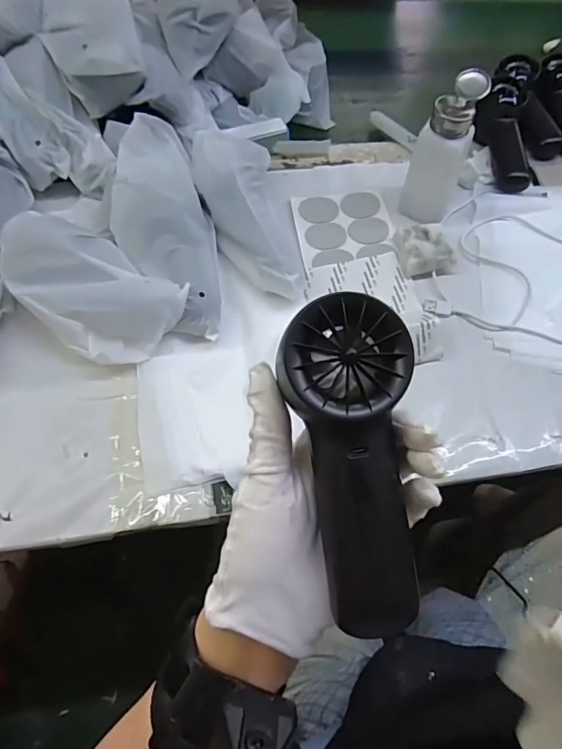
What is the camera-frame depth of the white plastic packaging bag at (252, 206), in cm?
46.9
